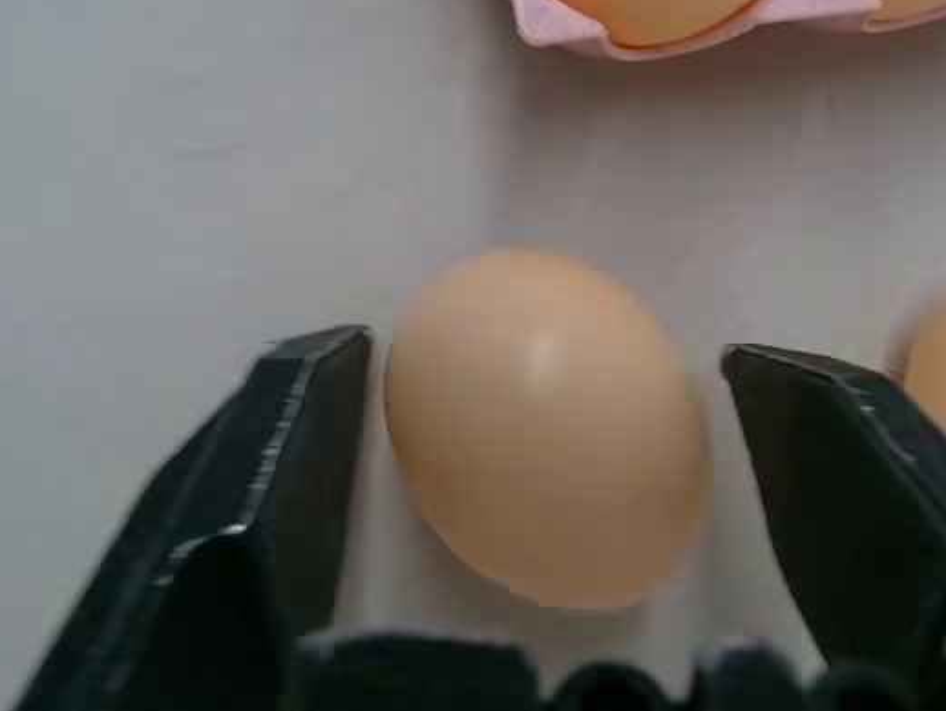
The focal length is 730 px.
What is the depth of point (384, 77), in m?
0.119
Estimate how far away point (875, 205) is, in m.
0.131
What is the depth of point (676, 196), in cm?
12.4
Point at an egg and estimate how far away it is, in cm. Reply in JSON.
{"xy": [543, 410], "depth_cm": 8.1}
